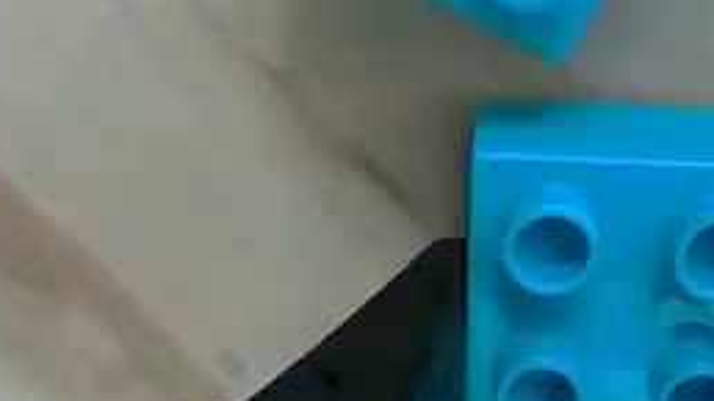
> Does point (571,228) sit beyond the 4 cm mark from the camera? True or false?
true
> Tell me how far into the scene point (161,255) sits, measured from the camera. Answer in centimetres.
12.0 cm
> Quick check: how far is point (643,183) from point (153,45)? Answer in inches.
2.3 in
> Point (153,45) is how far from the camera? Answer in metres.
0.111 m
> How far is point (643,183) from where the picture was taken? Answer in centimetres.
8.4 cm
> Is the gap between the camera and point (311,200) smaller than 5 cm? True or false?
false
